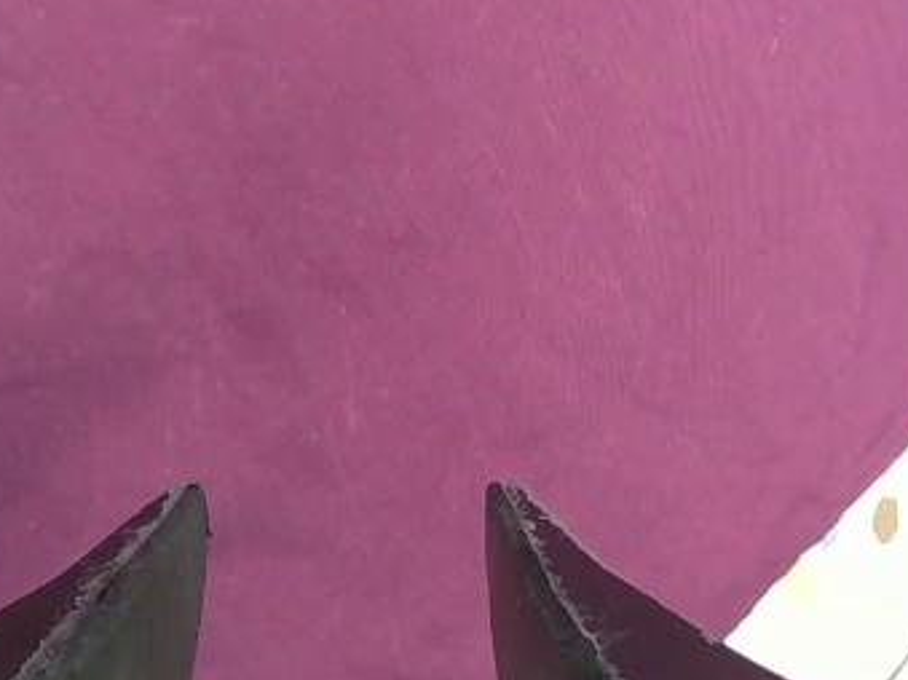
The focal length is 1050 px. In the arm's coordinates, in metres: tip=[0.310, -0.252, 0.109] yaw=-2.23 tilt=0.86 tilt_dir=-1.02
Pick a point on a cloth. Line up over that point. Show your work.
Cloth: pixel (325, 97)
Where the gripper would land: (204, 416)
Offset right in the image ≈ 0.028 m
Offset up in the image ≈ 0.073 m
Image right, in the arm's axes = (cos(yaw), sin(yaw)) = (cos(-2.23), sin(-2.23)) = (-0.612, -0.790)
Image up, in the arm's axes = (-sin(yaw), cos(yaw)) = (0.790, -0.612)
Move = offset right × image right + offset up × image up = 0.028 × (-0.612, -0.790) + 0.073 × (0.790, -0.612) = (0.041, -0.067) m
Goal = tip + move = (0.310, -0.252) + (0.041, -0.067) = (0.351, -0.319) m
Length of the move = √(0.041² + (-0.067)²) = 0.079 m
Lined up before moving (within 0.02 m)? 0.079 ≥ 0.02, so no
